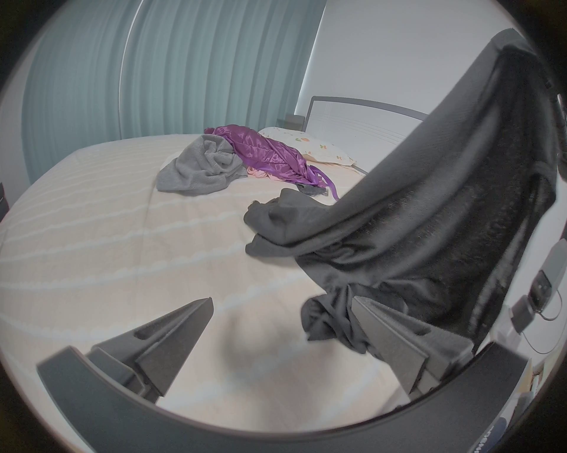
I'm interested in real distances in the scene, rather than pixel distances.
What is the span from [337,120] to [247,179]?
3.127 ft

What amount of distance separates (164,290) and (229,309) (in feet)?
0.269

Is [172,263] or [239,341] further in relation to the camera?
[172,263]

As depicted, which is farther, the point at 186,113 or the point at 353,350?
the point at 186,113

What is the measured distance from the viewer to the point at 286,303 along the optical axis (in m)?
0.173

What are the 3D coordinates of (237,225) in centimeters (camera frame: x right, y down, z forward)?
(-8.0, -0.2, 26.2)

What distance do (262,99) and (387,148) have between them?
4.153ft

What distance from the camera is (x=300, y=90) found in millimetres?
1265

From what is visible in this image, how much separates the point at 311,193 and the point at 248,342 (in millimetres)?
382

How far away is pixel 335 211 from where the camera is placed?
0.137 metres

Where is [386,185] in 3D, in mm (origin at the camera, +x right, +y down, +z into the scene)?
(83, -33, 106)

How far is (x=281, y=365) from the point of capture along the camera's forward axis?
0.117 metres

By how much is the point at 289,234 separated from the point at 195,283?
13.2cm

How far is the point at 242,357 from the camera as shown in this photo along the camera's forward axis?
0.383ft

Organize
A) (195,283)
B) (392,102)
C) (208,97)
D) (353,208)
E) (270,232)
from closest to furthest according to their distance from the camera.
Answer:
(353,208) → (195,283) → (270,232) → (392,102) → (208,97)

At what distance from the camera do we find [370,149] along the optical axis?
0.774 m

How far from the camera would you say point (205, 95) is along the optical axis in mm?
977

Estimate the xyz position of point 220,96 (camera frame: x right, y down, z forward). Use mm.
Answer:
(-554, -1154, 1045)

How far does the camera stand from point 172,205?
26.2 centimetres

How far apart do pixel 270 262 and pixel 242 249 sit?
4.6cm

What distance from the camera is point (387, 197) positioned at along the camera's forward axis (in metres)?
0.117

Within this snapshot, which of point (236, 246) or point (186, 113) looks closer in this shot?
point (236, 246)

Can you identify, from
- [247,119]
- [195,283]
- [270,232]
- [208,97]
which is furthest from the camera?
[247,119]
